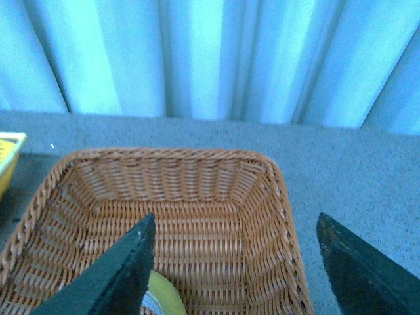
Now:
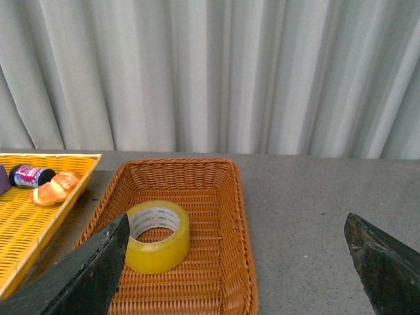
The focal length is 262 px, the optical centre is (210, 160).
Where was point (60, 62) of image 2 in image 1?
out of view
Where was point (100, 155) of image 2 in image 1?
[22, 136]
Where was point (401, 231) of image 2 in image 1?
out of view
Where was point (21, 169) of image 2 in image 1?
out of view
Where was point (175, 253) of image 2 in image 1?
out of view
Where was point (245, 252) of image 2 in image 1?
out of view
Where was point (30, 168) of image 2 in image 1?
out of view
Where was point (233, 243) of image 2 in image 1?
out of view
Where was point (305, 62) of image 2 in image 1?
out of view
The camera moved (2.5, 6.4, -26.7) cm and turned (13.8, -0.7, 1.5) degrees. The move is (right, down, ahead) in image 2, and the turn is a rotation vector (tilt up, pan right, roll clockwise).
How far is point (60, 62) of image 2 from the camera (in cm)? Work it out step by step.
Match in image 1: out of view, so can't triangulate
Estimated depth ≈ 59.2 cm
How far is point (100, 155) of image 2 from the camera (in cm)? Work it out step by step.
Match in image 1: (22, 136)
Lens distortion: small
With the camera's turn undone = (22, 136) rotated by (-13.8, 0.7, -1.5) degrees = (25, 204)
Shift in x = 25 - 100 = -75 px
Pixels from centre = 25 - 210 = -185 px
Depth = (focal length × move right - pixels from centre × move ahead) / shift = (262 × 2.5 - (-185) × (-26.7)) / (-75) = (655 - 4939.5) / (-75) = -4284.5 / (-75) = 57.1 cm
